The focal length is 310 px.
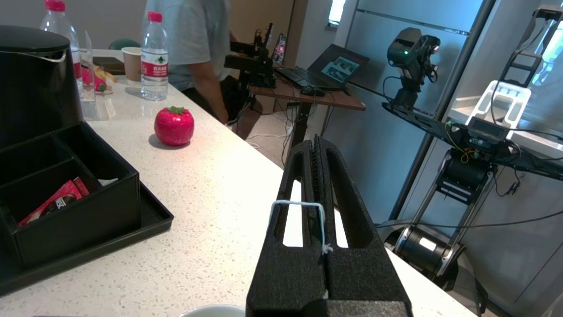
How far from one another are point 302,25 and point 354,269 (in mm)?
3285

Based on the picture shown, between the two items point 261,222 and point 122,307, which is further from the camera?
point 261,222

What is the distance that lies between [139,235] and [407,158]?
135.4cm

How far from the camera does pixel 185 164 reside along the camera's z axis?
0.56 metres

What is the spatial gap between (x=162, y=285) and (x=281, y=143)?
224.5cm

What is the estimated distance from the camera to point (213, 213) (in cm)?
44.9

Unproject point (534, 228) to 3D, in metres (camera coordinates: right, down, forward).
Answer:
(0.966, 0.266, 1.134)

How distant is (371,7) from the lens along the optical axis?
155.2 cm

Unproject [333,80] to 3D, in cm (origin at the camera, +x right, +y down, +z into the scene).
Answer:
(25.2, -37.7, 148.0)

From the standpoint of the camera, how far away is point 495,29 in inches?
49.94

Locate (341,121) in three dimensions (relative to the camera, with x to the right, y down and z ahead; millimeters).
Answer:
(344, -216, 1773)

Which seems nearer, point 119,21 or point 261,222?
point 261,222

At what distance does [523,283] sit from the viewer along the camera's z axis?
3.936 ft

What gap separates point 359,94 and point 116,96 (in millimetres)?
1219

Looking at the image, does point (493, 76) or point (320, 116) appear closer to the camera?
point (493, 76)

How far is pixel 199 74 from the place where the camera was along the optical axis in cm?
116.4

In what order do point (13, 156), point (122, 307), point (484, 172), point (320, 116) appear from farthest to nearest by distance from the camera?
point (320, 116) → point (484, 172) → point (13, 156) → point (122, 307)

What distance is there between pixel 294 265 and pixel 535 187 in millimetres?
1388

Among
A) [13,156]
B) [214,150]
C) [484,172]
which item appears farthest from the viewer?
[484,172]

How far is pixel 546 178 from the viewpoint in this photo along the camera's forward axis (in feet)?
3.49

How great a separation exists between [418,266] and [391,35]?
107.0 cm

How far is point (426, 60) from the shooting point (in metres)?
1.15

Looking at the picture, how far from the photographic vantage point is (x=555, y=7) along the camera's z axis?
3.318 feet
